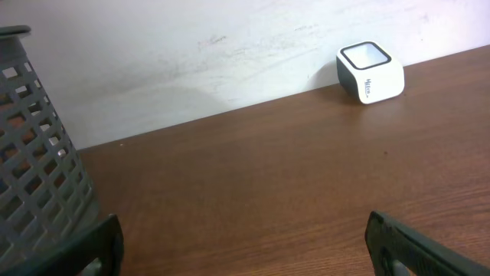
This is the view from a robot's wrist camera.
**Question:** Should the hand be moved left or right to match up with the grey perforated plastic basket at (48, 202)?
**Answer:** left

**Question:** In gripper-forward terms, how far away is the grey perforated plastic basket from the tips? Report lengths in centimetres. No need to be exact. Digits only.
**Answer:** 17

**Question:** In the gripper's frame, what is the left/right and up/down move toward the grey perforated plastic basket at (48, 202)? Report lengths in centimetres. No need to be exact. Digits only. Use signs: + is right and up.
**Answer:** -25, -14

